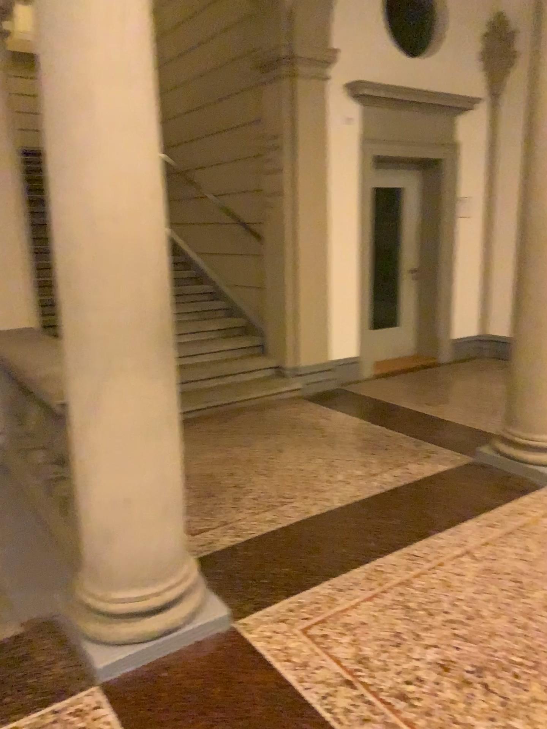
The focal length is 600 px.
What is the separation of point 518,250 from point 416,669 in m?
2.48

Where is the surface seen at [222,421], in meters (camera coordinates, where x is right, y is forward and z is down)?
(-0.40, 4.81, 0.52)

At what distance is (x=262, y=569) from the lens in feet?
8.83

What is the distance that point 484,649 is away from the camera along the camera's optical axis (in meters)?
2.15

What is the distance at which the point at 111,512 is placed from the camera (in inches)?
83.0

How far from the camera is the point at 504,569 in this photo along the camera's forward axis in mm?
2639

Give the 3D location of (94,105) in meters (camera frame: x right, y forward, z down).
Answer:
(-0.55, 1.85, -0.77)

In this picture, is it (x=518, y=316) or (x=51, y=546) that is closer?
(x=51, y=546)

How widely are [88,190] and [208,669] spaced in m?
1.65

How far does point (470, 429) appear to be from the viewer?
169 inches

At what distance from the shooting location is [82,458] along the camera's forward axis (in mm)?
2064

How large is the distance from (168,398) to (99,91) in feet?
3.37

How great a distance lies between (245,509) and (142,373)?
4.84ft

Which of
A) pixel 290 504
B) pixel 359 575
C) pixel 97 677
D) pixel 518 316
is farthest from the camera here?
pixel 518 316

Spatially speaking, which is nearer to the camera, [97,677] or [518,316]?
[97,677]

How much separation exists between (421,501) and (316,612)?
1173mm

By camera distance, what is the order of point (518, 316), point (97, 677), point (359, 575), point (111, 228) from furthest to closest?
1. point (518, 316)
2. point (359, 575)
3. point (97, 677)
4. point (111, 228)

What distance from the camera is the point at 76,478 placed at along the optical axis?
2.10 metres

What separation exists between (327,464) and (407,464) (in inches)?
20.0

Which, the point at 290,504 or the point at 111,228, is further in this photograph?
the point at 290,504

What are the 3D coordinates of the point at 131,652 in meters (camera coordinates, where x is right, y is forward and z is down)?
(-0.50, 2.12, 1.04)

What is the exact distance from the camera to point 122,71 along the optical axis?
74.0 inches

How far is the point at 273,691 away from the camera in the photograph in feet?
6.49
